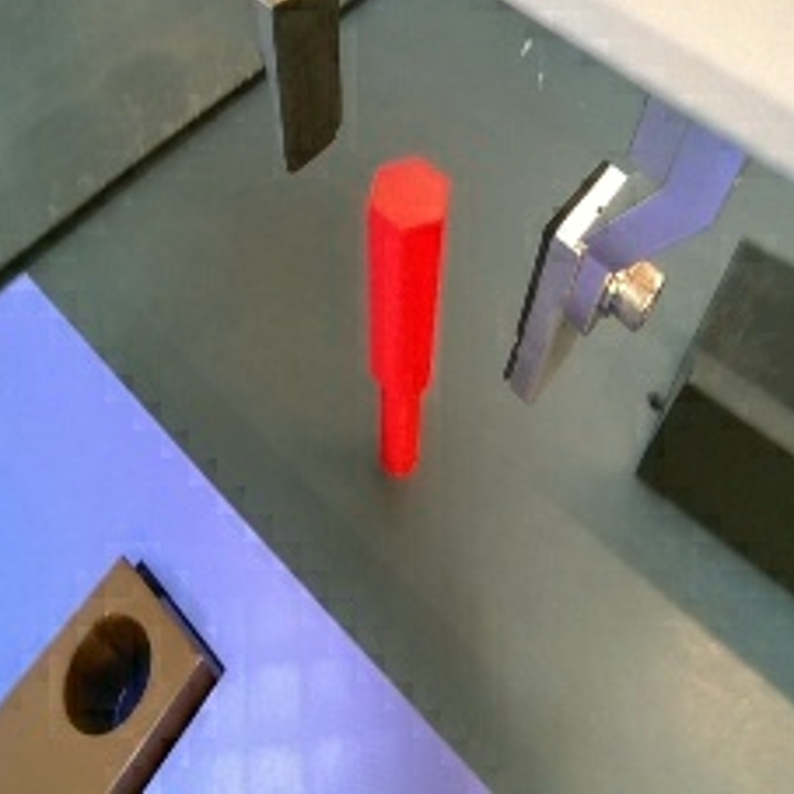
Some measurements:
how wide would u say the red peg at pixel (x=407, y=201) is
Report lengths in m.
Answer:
0.02m
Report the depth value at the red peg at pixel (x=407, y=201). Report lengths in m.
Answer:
0.14m
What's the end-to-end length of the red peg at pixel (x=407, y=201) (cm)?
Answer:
10cm
